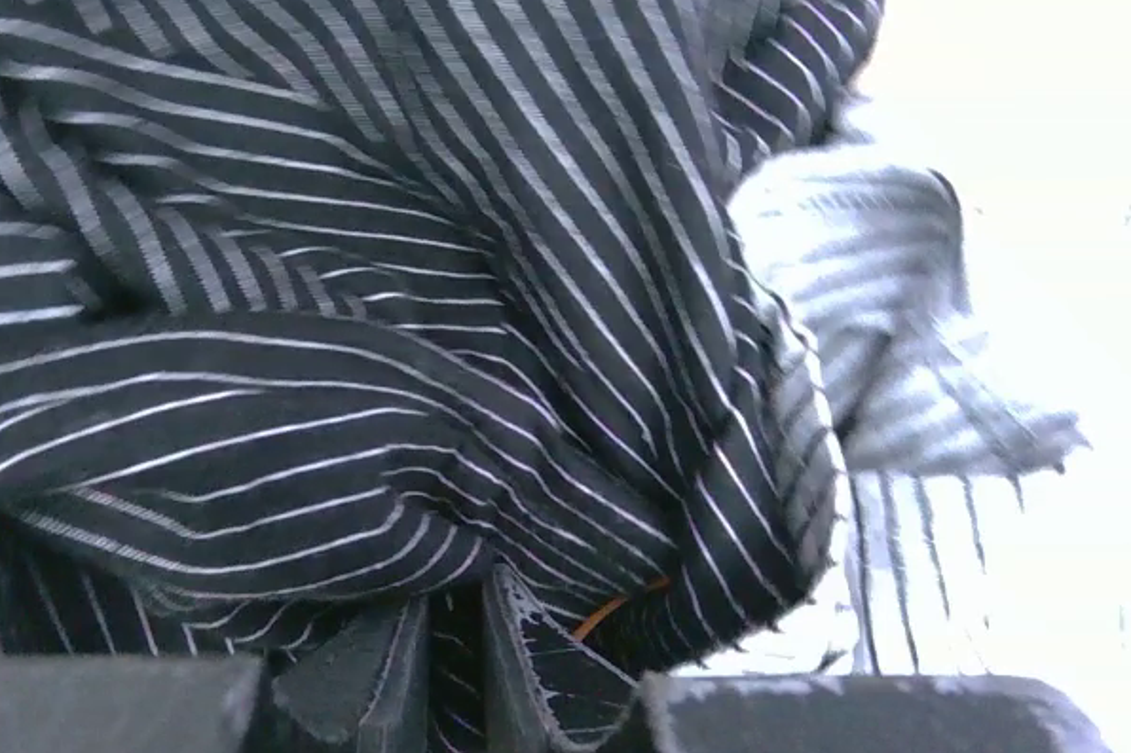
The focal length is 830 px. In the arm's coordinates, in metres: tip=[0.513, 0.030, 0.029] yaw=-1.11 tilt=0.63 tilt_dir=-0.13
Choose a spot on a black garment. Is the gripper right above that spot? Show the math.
Black garment: at (200, 310)
Where the gripper would land: (455, 575)
Offset right in the image ≈ -0.040 m
Offset up in the image ≈ 0.050 m
Image right, in the arm's axes = (cos(yaw), sin(yaw)) = (cos(-1.11), sin(-1.11)) = (0.445, -0.896)
Image up, in the arm's axes = (-sin(yaw), cos(yaw)) = (0.896, 0.445)
Move = offset right × image right + offset up × image up = -0.040 × (0.445, -0.896) + 0.050 × (0.896, 0.445) = (0.027, 0.058) m
Target = tip + move = (0.513, 0.030) + (0.027, 0.058) = (0.540, 0.088) m
Distance to move = √(0.027² + 0.058²) = 0.064 m
Lined up (within 0.02 m)? 0.064 ≥ 0.02, so no
